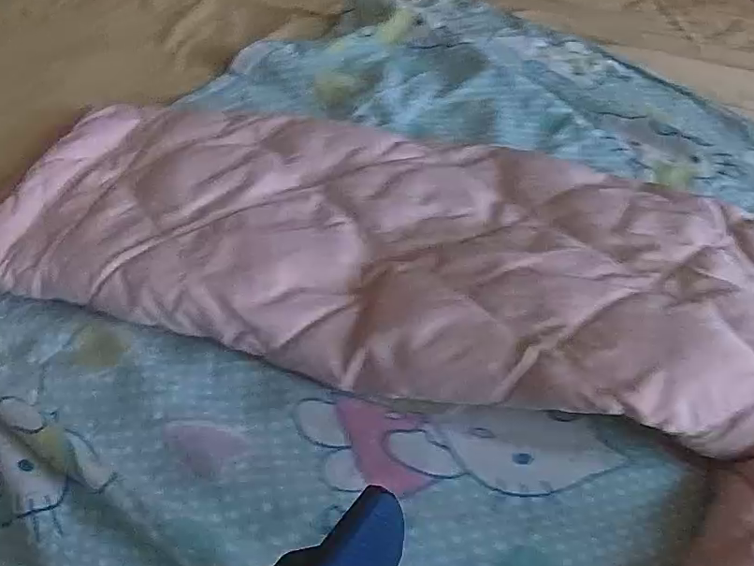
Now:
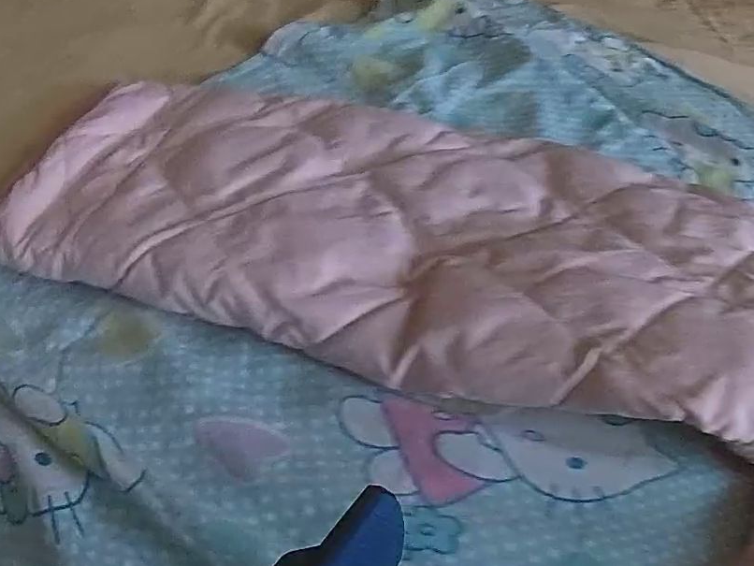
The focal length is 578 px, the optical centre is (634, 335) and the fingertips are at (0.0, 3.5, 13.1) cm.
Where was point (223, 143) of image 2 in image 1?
[188, 162]
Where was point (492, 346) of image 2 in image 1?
[435, 347]
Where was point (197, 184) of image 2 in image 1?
[163, 202]
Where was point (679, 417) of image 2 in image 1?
[618, 411]
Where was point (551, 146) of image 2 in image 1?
[504, 152]
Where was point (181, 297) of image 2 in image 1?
[148, 310]
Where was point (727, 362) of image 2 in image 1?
[667, 355]
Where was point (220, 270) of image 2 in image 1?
[182, 284]
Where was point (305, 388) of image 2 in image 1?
[266, 393]
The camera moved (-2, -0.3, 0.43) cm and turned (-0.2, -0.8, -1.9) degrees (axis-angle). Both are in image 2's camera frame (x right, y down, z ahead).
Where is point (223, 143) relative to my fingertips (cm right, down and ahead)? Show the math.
Match in image 1: (188, 162)
Lens distortion: too large to triangulate
Depth by eye ≈ 20.7 cm
Right of the camera ≈ -19.1 cm
Down from the camera ≈ -8.9 cm
Offset = (right, down, depth) - fingertips = (-19.1, -8.9, 20.7) - (0.0, 3.5, 13.1) = (-19.1, -12.4, 7.6) cm
If I closed now, would that point be between the fingertips? no
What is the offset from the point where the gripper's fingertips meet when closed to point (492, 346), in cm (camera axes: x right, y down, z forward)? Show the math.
Match in image 1: (435, 347)
Lens distortion: too large to triangulate
Depth by eye ≈ 19.9 cm
Right of the camera = (x - centre x) · depth / focal length = (492 - 634) · 19.9 / 578 = -4.9 cm
Down from the camera = (y - centre y) · depth / focal length = (346 - 335) · 19.9 / 578 = 0.4 cm
Offset = (right, down, depth) - fingertips = (-4.9, 0.4, 19.9) - (0.0, 3.5, 13.1) = (-4.9, -3.1, 6.8) cm
If I closed now, would that point be between the fingertips? no
